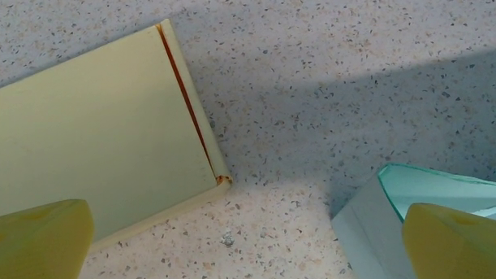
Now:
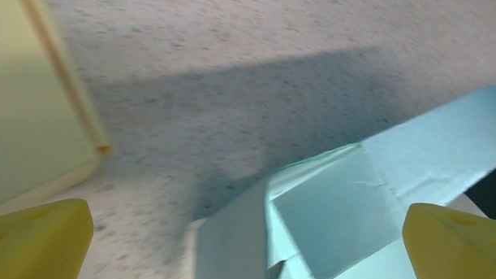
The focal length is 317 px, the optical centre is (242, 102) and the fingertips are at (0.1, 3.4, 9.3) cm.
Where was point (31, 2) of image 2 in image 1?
[168, 46]
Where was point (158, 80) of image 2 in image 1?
[286, 101]
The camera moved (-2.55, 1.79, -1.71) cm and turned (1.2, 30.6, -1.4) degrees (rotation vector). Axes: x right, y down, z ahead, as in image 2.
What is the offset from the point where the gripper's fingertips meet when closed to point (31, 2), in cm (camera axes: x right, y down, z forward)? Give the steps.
Same point in image 1: (168, 46)
Lens distortion: small
Corrected for the turn = (168, 46) rotated by (-1.2, -30.6, 1.4) degrees = (-58, 30)
Disparity in x = -58 - 31 = -89 px
Pixels from centre = -58 - 242 = -300 px
Depth = (focal length * move right - pixels from centre * move ahead) / disparity = (317 * (-2.55) - (-300) * (-1.71)) / (-89) = (-808.35 - 513) / (-89) = -1321.35 / (-89) = 14.8 cm
Right of the camera ~ -10.0 cm
Down from the camera ~ -4.7 cm
Offset = (right, down, depth) - fingertips = (-10.0, -4.7, 14.8) - (0.1, 3.4, 9.3) = (-10.1, -8.1, 5.5) cm
Would the fingertips close on that exact spot? no
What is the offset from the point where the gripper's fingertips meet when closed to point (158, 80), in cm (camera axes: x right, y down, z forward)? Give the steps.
Same point in image 1: (286, 101)
Lens distortion: small
Corrected for the turn = (286, 101) rotated by (-1.2, -30.6, 1.4) degrees = (109, 107)
Disparity in x = 109 - 158 = -49 px
Pixels from centre = 109 - 242 = -133 px
Depth = (focal length * move right - pixels from centre * move ahead) / disparity = (317 * (-2.55) - (-133) * (-1.71)) / (-49) = (-808.35 - 227.43) / (-49) = -1035.78 / (-49) = 21.1 cm
Right of the camera = (x - centre x) * depth / focal length = (158 - 242) * 21.1 / 317 = -5.6 cm
Down from the camera = (y - centre y) * depth / focal length = (80 - 102) * 21.1 / 317 = -1.5 cm
Offset = (right, down, depth) - fingertips = (-5.6, -1.5, 21.1) - (0.1, 3.4, 9.3) = (-5.7, -4.9, 11.8) cm
Would the fingertips close on that exact spot? no
